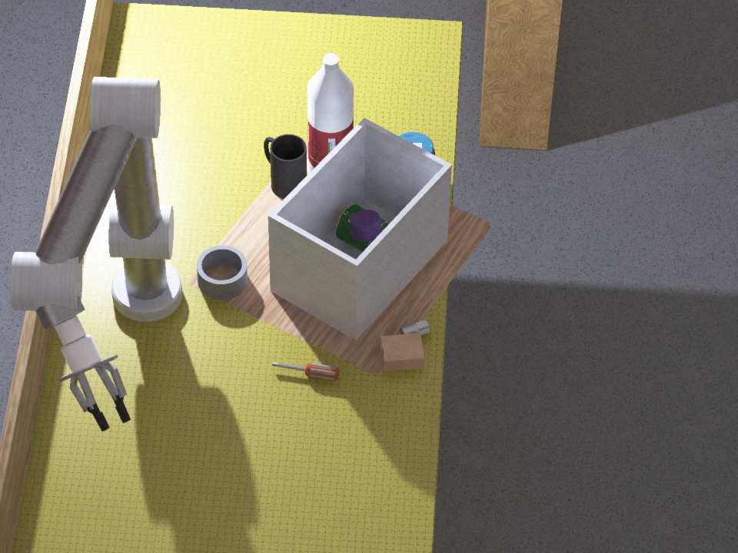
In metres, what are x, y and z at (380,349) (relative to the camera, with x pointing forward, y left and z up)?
(4.522, -0.022, -0.135)

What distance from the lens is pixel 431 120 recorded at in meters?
4.886

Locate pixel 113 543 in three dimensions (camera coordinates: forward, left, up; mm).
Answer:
(4250, 445, -465)

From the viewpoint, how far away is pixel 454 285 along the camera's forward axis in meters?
5.742

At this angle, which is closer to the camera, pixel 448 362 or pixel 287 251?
pixel 287 251

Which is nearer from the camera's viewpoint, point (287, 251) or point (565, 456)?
point (287, 251)

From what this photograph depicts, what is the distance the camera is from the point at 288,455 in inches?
172.08

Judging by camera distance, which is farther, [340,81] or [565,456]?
[565,456]

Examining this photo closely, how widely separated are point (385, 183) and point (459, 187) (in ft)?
4.193

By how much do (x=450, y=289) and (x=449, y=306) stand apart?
53 mm

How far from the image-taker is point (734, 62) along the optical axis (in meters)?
6.210

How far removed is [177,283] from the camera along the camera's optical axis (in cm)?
457.2

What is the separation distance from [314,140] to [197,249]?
30.6cm

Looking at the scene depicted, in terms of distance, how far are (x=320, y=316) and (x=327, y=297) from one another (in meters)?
0.070

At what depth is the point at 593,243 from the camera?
19.123 feet

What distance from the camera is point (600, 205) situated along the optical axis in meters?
5.903

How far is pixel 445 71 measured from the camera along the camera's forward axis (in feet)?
16.312

